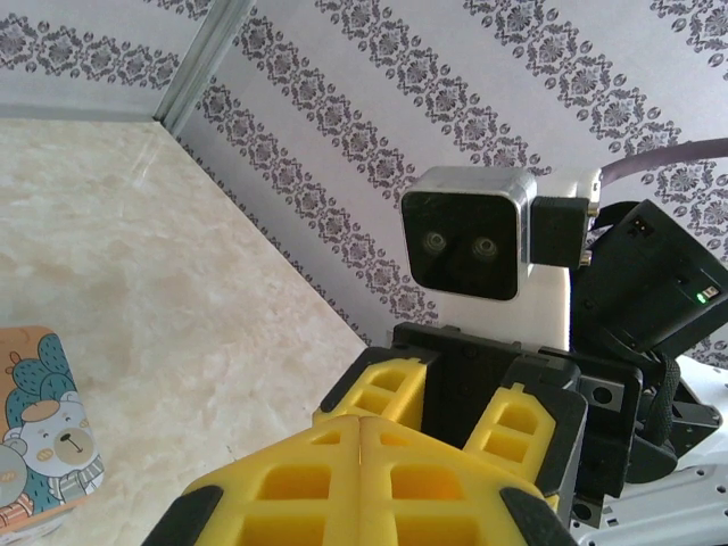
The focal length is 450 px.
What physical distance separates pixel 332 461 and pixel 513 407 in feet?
0.267

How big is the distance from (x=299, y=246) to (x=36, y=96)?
0.430 m

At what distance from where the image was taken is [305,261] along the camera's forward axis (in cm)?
79.9

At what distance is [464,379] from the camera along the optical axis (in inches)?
6.68

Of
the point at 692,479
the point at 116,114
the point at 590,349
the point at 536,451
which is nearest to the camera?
the point at 536,451

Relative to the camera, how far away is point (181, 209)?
2.111 feet

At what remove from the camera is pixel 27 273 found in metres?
0.424

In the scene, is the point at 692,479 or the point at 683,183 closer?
the point at 692,479

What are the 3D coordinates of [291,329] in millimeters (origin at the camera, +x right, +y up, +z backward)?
(-90, -73, -626)

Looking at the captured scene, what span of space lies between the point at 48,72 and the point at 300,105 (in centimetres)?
34.8

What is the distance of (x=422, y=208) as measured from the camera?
0.514ft

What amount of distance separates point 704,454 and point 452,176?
0.260 m

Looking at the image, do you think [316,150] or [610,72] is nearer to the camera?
[610,72]

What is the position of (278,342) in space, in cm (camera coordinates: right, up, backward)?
(-10.3, -8.7, -59.0)

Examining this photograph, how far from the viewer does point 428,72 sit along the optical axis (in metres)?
0.644

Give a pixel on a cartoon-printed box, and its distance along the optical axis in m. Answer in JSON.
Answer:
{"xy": [40, 427], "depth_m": 0.281}

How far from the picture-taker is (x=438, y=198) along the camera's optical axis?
15.1 cm

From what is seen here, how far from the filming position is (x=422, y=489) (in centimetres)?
7.4
